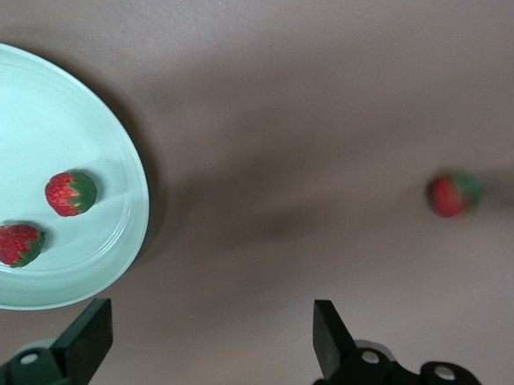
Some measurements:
The way the pale mint-green plate near (27, 123) must go, vertically in the frame, to land at the small red strawberry near (18, 243) is down.
In image coordinates, the gripper lies on the following side of the pale mint-green plate near (27, 123): right.
Answer: to be horizontally centred in the photo, the small red strawberry near (18, 243) moves right.
